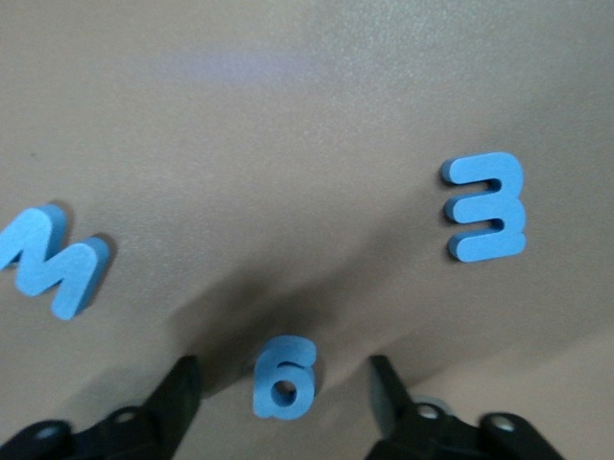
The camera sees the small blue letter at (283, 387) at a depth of 5.8 inches.
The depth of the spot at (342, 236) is 5.4 inches.
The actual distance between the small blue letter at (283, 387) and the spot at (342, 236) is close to 2.6 inches.
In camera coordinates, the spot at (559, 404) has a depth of 5.9 inches.
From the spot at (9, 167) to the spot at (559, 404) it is 9.2 inches.
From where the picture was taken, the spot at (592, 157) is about 5.1 inches away.
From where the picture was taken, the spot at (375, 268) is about 5.5 inches away.
